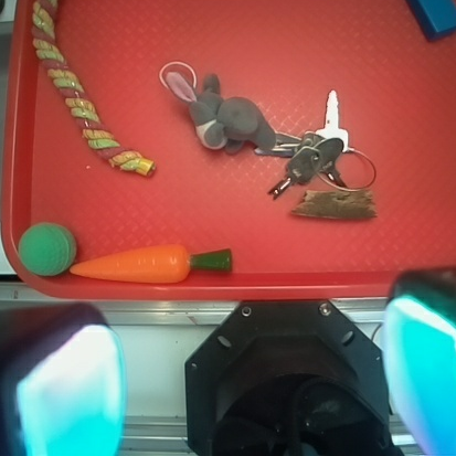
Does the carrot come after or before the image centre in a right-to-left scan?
after

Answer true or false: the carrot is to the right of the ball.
true

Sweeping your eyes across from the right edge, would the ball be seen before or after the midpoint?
after

